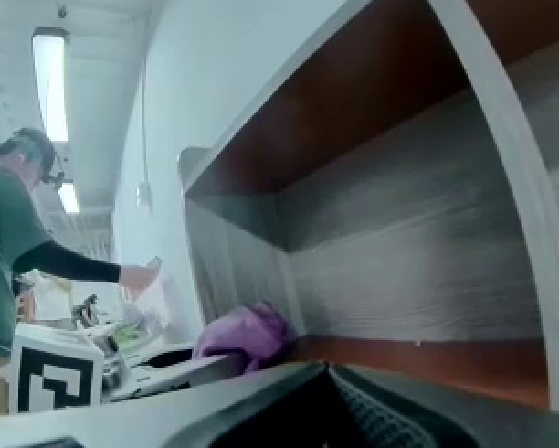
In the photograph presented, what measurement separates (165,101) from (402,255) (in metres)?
1.013

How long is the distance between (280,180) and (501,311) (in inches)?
10.67

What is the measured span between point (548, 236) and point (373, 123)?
19.2cm

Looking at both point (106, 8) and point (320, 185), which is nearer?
point (320, 185)

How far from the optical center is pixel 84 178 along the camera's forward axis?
323.9 cm

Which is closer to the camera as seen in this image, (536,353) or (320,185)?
(536,353)

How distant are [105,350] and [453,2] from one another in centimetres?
31.7

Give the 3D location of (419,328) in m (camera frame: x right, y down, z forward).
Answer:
(0.129, 0.099, 0.228)

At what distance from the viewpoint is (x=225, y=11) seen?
538 mm

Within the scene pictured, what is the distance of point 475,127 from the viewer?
0.581 feet

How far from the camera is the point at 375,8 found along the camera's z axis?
0.104 m

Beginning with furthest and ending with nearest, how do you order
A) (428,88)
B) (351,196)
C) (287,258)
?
(287,258) → (351,196) → (428,88)

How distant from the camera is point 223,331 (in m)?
0.252

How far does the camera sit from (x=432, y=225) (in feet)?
0.704

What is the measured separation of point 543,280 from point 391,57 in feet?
0.467

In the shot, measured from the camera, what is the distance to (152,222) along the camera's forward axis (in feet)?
3.932

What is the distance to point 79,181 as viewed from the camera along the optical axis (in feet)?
10.742

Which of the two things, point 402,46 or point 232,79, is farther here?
point 232,79

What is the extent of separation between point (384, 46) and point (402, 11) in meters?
0.025

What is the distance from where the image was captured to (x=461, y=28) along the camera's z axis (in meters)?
0.072

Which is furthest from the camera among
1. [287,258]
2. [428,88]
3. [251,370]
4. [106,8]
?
[106,8]

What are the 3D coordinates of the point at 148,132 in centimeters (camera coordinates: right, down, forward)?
(-60.2, -41.2, 120.5)

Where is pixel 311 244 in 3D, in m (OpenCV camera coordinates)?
(0.040, 0.025, 0.343)
